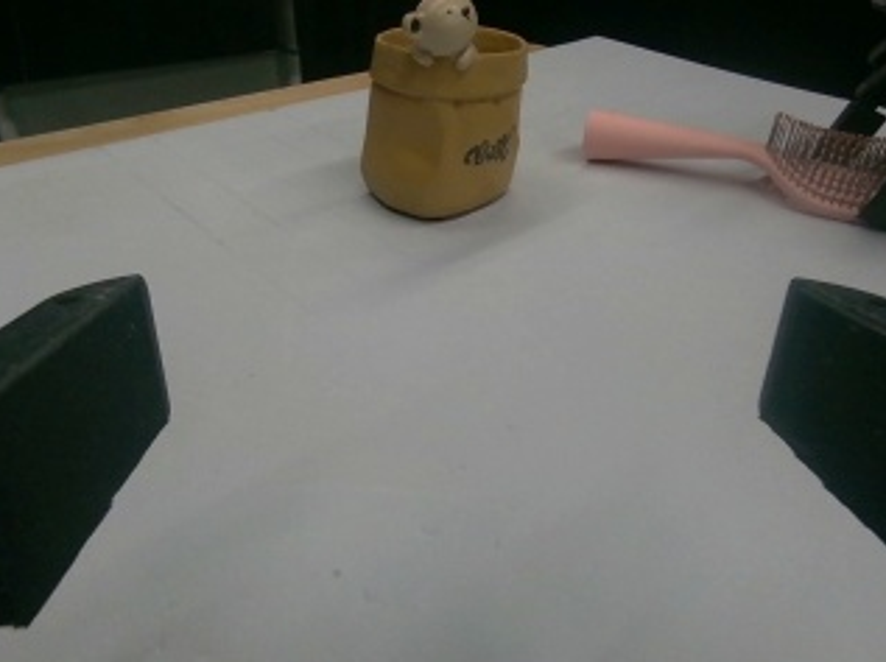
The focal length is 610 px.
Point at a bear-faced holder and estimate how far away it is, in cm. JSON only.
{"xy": [443, 107], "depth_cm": 27.6}
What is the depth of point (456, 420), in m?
0.199
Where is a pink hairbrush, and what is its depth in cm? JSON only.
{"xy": [831, 166], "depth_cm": 33.4}
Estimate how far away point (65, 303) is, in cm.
7.5
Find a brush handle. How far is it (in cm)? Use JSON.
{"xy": [624, 138], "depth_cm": 36.1}
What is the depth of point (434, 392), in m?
0.209
